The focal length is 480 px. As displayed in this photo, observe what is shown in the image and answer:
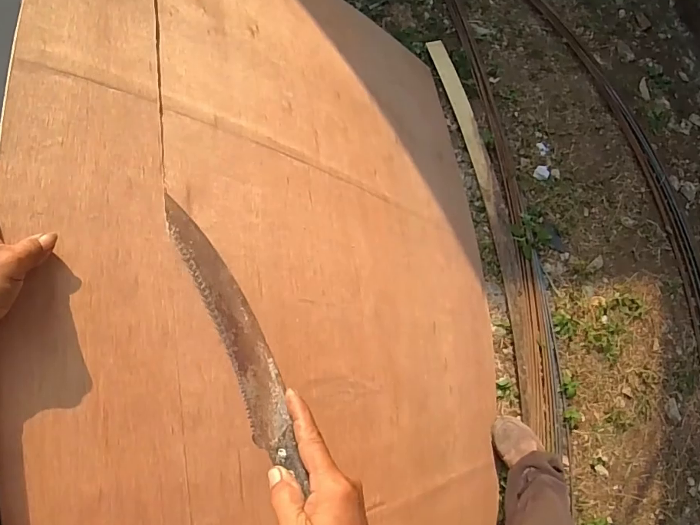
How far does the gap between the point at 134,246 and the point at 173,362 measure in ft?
0.409

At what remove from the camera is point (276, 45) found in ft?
2.669

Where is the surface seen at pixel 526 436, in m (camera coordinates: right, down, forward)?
(0.497, 0.419, 1.148)

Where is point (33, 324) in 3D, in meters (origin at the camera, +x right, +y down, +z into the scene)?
(-0.258, 0.043, 0.325)

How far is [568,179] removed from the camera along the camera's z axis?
1.294 meters

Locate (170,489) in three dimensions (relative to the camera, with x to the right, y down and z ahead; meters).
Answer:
(-0.165, 0.215, 0.390)

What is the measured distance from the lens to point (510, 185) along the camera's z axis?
1.331 metres

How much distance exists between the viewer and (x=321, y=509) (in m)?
0.314

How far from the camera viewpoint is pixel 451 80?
4.650ft

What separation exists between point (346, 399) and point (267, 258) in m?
0.234

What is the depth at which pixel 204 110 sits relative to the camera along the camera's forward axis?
0.599 m

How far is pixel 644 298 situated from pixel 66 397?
1343 millimetres

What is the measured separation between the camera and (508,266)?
1.286m

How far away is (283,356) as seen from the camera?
57.9 centimetres

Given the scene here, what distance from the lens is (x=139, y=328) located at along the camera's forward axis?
417 mm

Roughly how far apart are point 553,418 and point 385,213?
0.727 meters
